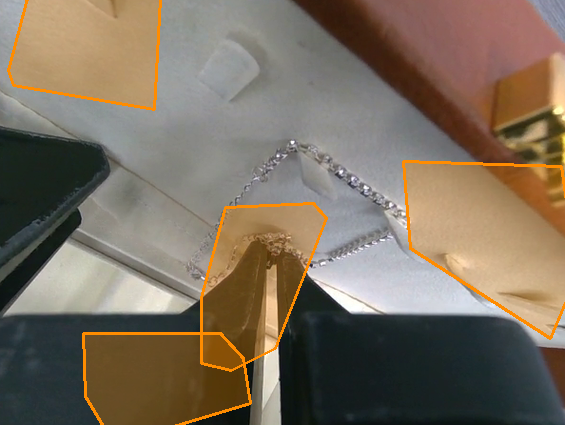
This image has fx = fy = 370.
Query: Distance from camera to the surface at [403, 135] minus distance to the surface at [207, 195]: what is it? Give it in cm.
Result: -5.5 cm.
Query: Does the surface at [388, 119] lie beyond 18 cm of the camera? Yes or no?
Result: No.
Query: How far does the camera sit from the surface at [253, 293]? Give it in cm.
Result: 9.6 cm.
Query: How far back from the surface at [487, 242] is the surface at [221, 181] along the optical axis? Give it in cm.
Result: 2.2 cm.
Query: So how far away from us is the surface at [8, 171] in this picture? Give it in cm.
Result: 9.7 cm.
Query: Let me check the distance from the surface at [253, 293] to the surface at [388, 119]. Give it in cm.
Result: 5.3 cm.
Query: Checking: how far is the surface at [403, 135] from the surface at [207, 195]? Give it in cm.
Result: 7.5 cm.
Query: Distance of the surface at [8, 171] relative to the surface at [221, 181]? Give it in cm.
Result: 5.7 cm.
